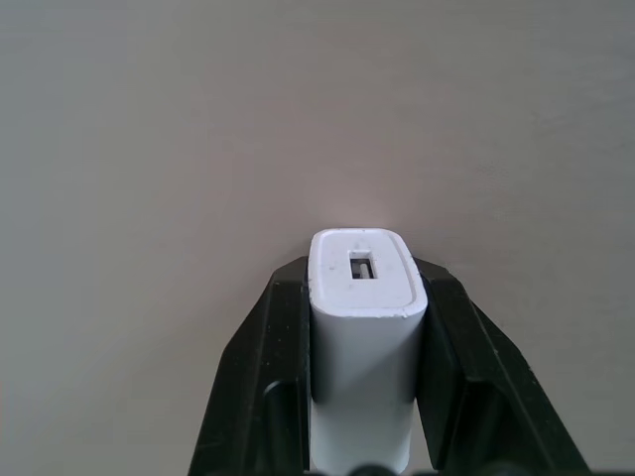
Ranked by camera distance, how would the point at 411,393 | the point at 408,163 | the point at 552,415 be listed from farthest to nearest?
the point at 408,163, the point at 411,393, the point at 552,415

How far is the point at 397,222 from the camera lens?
4.20 inches

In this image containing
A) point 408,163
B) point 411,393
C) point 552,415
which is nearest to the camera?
point 552,415

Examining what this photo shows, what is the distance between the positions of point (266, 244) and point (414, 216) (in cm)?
4.2

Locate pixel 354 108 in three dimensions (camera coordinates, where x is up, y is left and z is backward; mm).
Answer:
(32, -9, -96)

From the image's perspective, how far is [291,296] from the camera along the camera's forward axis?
2.97 inches

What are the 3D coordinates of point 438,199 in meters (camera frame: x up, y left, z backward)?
(0.010, -0.032, -0.103)

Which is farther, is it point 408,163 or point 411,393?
point 408,163

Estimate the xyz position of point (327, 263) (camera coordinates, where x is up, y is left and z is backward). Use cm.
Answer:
(-0.5, -0.2, -8.5)

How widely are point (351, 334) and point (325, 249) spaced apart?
0.96 inches

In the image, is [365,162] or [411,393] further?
[365,162]

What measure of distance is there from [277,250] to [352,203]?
2.6cm

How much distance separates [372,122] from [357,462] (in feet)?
0.261

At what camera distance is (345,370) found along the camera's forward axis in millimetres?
75

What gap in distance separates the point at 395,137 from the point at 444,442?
0.068m

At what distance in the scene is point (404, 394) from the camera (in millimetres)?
78

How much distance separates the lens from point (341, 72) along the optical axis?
0.093m

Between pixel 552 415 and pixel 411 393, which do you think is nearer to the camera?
pixel 552 415

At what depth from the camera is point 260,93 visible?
99mm

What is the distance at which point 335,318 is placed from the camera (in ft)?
0.230

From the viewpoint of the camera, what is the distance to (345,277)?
0.080 meters

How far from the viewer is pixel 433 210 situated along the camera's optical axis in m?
0.104
